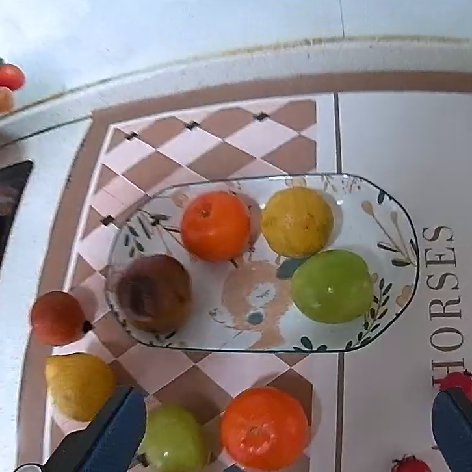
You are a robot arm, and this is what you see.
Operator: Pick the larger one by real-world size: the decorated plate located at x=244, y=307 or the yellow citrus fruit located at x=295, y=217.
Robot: the decorated plate
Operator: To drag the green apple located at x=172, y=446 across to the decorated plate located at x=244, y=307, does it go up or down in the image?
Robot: up
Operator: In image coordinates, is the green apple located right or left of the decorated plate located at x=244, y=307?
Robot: left
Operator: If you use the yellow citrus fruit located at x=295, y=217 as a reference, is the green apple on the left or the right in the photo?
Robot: left
